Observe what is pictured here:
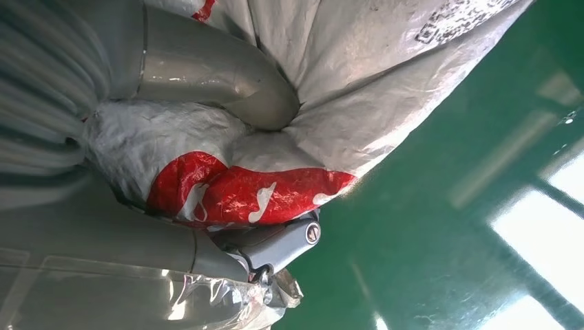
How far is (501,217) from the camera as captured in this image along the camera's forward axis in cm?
21.3

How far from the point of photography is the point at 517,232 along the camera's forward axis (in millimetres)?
220

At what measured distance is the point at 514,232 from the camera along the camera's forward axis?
219 mm
